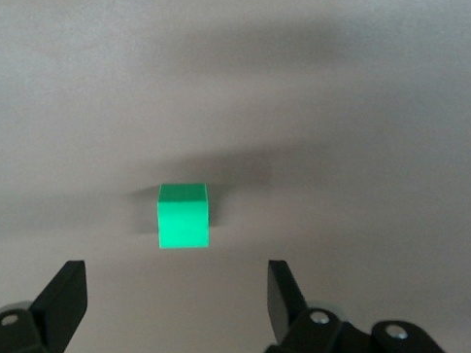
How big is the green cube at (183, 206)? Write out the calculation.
Actual size ≈ 4.7 cm
Opposite edges: (183, 184), (183, 248)
Size in the image = 248 - 184 = 64 px
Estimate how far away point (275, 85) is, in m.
0.269
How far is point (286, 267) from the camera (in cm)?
14.7
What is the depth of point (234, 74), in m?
0.267
